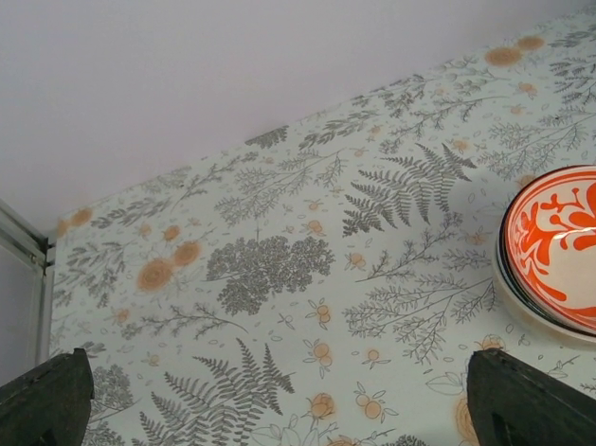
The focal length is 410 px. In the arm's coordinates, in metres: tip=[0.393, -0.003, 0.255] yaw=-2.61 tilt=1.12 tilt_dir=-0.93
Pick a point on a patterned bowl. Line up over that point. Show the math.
Patterned bowl: pixel (586, 224)
Spot straight below the gripper: below the image
Error right in the image ≈ 0.185 m
Error up in the image ≈ 0.150 m
Image right, in the arm's axes = (cos(yaw), sin(yaw)) = (cos(-2.61), sin(-2.61)) = (-0.862, -0.507)
Image up, in the arm's axes = (-sin(yaw), cos(yaw)) = (0.507, -0.862)
Move = error right × image right + error up × image up = 0.185 × (-0.862, -0.507) + 0.150 × (0.507, -0.862) = (-0.083, -0.223) m
New position = tip + move = (0.393, -0.003) + (-0.083, -0.223) = (0.310, -0.226) m
Length of the move = √((-0.083)² + (-0.223)²) = 0.238 m
Lined up before moving (within 0.02 m)? 0.238 ≥ 0.02, so no
